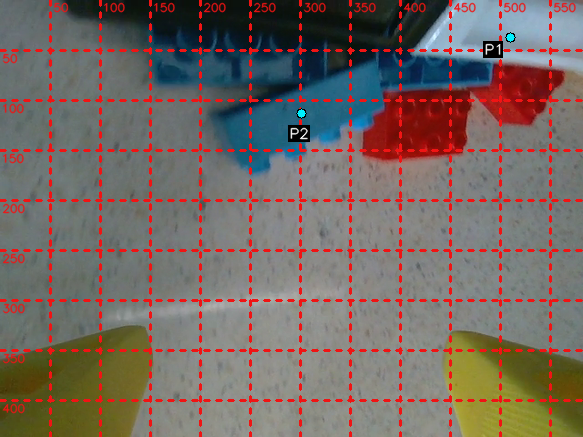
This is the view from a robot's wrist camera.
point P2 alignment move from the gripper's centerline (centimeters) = 0.1 right / 4.8 up
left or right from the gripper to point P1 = right
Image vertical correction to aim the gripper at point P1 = up
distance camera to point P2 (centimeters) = 13.0
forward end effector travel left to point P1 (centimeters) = 9.6
